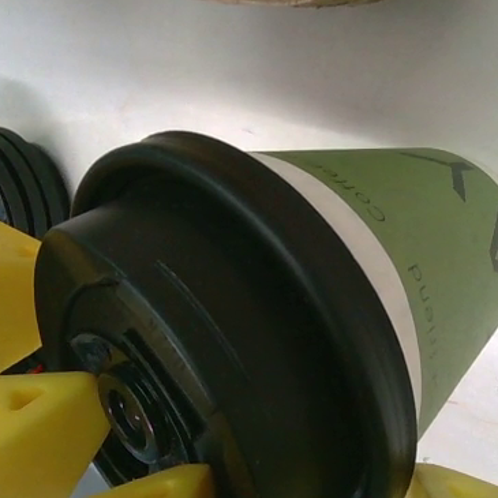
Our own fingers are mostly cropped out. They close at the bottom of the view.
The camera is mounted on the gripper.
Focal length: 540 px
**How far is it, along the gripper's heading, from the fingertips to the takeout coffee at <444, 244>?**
roughly 38 millimeters

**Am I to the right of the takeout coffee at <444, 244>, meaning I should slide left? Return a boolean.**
false

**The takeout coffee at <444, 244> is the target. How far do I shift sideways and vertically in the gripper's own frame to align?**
28 millimeters right; 31 millimeters up

